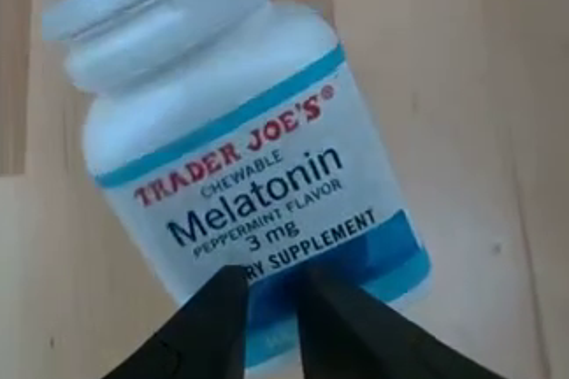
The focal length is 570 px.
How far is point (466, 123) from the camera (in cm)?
14.6
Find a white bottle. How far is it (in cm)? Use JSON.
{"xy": [239, 164], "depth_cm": 10.2}
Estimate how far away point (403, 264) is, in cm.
10.9
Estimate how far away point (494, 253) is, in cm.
13.8
